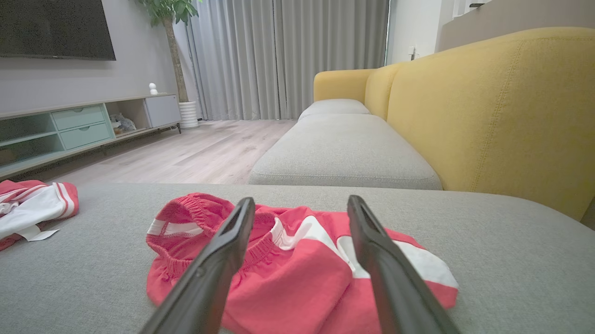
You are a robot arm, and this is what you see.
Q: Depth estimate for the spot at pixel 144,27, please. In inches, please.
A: That's 107.1 inches.
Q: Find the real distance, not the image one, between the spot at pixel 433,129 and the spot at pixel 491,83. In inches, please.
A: About 10.2 inches, straight-line.
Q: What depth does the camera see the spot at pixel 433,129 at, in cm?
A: Roughly 74.4 centimeters.
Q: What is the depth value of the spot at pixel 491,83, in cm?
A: Approximately 48.9 centimeters.
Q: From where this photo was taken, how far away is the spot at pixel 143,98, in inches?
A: Its depth is about 93.8 inches.
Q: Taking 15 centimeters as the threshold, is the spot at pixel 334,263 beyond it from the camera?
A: yes
